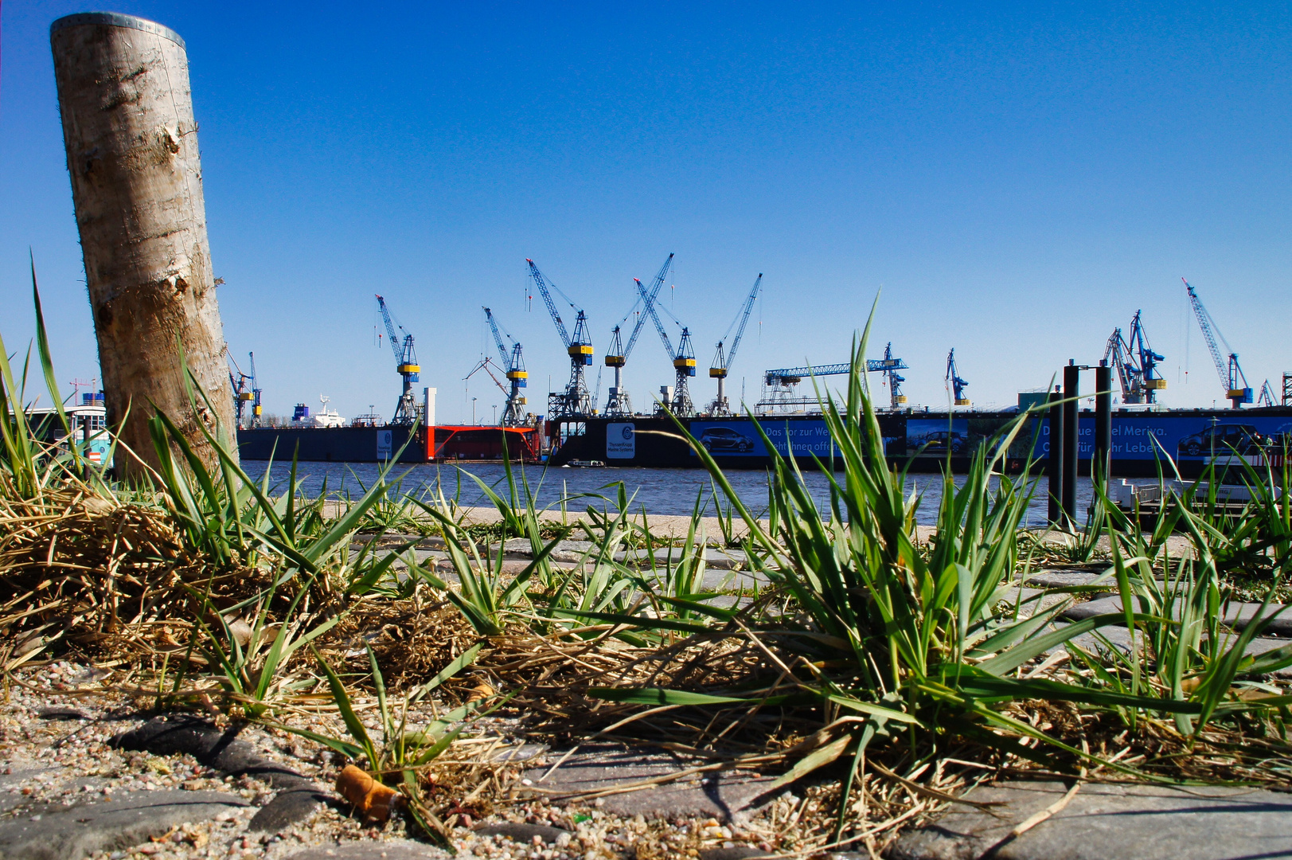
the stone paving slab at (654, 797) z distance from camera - 55.1cm
